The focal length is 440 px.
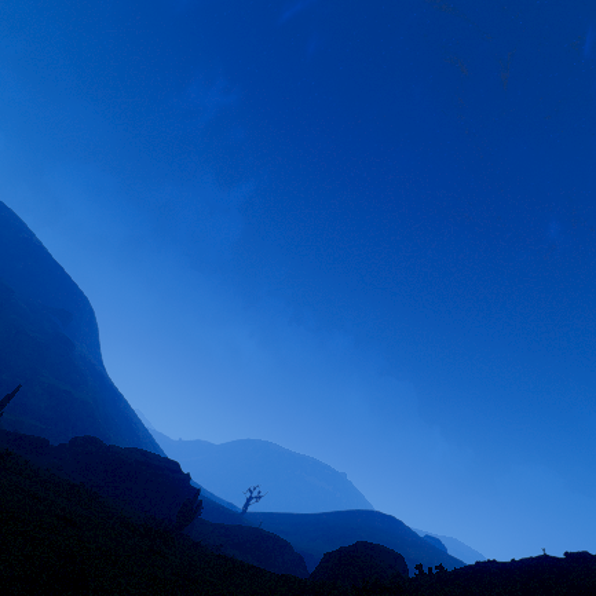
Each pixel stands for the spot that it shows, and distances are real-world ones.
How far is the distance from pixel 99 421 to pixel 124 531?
235 ft

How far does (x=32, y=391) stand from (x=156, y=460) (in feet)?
122

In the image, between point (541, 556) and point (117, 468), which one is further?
point (117, 468)

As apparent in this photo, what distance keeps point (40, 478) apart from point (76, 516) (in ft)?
34.6

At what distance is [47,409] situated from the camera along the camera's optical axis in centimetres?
6997

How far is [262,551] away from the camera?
4629cm

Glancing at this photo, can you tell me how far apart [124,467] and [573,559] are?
36.4m

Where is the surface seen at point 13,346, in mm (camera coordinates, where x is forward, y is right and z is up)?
(76325, -46975, -7979)

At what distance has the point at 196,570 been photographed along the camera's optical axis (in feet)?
39.7

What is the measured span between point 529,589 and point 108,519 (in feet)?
47.5

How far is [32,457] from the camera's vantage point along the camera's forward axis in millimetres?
36477

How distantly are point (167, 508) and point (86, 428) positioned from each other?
39.8 m

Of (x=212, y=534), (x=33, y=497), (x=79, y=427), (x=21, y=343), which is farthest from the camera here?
(x=21, y=343)

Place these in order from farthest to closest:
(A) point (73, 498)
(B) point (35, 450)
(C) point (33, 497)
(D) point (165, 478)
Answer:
(D) point (165, 478)
(B) point (35, 450)
(A) point (73, 498)
(C) point (33, 497)

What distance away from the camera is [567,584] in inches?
427

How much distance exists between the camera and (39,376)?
7523 centimetres

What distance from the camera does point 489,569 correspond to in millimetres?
13519

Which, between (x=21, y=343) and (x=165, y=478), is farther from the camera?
(x=21, y=343)

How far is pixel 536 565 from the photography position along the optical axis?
12.7 metres

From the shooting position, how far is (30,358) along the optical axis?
77447 mm

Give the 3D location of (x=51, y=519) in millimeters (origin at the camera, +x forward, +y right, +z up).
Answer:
(10636, -5676, -5143)

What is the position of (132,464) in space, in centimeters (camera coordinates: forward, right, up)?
(4043, -1460, -1487)
